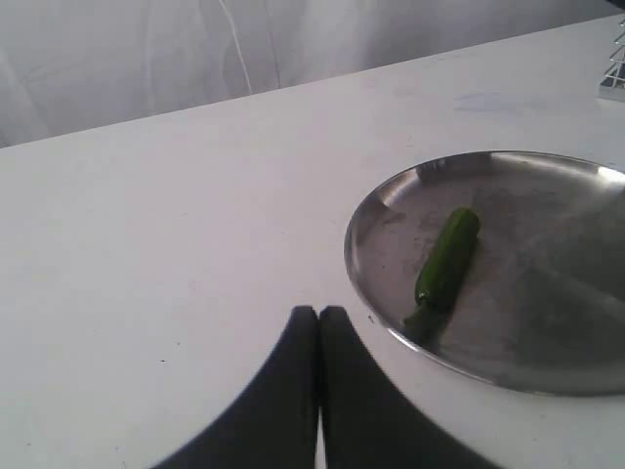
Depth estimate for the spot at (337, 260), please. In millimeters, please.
roughly 369 mm
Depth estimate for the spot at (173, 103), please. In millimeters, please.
roughly 754 mm
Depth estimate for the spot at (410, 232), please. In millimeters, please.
roughly 388 mm
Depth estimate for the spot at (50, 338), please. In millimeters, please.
roughly 334 mm
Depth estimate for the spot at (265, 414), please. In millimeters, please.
roughly 72 mm
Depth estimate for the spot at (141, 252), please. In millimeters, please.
roughly 409 mm
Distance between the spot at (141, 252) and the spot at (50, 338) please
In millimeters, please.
roughly 98 mm
